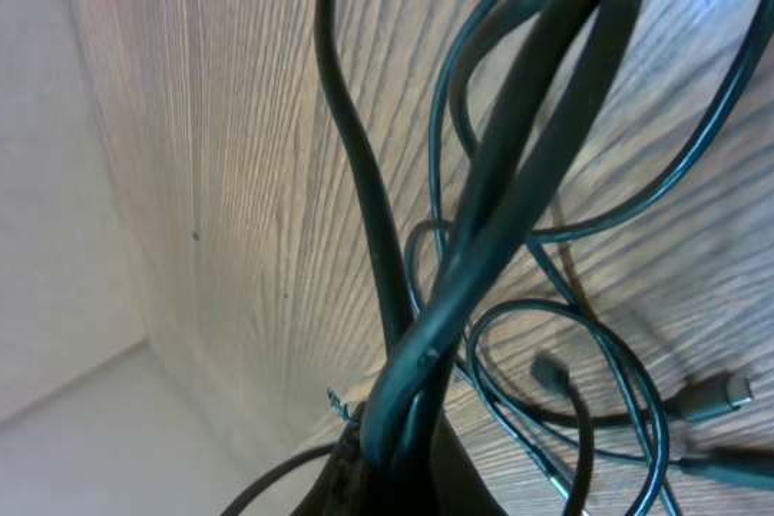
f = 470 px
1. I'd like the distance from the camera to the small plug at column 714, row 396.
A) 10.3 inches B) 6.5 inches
B)
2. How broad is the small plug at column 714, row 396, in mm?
13 millimetres
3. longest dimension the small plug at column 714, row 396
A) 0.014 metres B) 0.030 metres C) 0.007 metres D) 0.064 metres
B)
